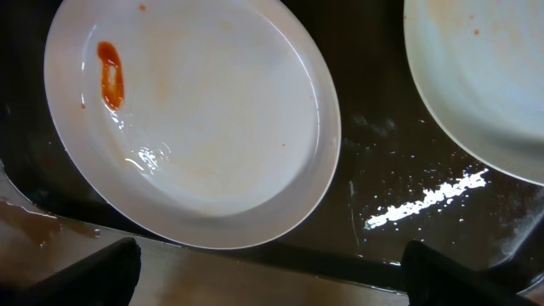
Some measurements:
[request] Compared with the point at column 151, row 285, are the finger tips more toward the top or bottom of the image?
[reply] The finger tips are nearer the top of the image than the point at column 151, row 285.
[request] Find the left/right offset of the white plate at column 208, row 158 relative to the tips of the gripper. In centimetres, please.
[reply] Something like 4.5 centimetres left.
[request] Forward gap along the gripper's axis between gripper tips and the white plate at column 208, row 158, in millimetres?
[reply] 110 millimetres ahead.
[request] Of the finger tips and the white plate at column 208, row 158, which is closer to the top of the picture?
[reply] The white plate at column 208, row 158 is nearer the top of the picture than the finger tips.
